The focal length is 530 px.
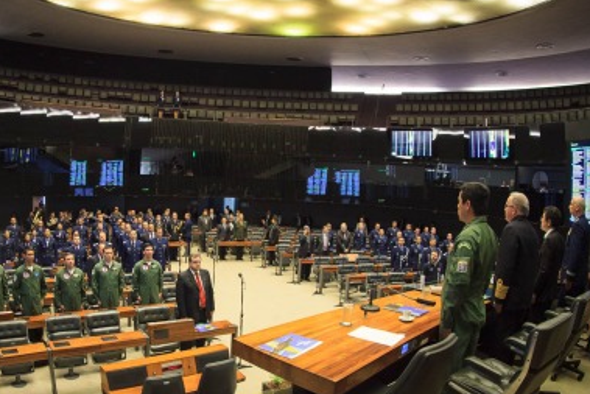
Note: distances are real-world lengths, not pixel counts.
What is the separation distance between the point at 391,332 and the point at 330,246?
12997 millimetres

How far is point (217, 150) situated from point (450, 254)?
762 inches

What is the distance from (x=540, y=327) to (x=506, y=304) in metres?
1.56

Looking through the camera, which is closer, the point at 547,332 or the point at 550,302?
the point at 547,332

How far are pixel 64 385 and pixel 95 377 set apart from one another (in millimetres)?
486

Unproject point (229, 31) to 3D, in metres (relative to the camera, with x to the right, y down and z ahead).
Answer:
(-2.33, -5.74, 18.81)

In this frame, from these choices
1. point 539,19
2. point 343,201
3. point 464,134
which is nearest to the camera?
point 539,19

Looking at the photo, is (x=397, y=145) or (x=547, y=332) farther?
(x=397, y=145)

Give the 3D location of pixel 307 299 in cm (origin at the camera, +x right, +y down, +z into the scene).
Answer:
(28, 248, 1269)

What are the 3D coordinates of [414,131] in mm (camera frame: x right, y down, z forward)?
(4399, -2399, 20813)

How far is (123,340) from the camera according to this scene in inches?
272

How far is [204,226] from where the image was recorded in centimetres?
1965

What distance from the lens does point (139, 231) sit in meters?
15.5

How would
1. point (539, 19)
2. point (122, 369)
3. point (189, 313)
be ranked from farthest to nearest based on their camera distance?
point (539, 19)
point (189, 313)
point (122, 369)

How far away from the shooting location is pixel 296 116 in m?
23.9

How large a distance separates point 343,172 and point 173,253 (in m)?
8.31

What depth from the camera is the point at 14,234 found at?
1449 cm

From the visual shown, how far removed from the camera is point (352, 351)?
340cm

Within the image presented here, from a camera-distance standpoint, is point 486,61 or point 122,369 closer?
point 122,369

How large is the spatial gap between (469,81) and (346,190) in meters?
7.16

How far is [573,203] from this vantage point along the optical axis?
22.0 feet

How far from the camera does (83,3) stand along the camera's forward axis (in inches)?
611

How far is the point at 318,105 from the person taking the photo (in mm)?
24117
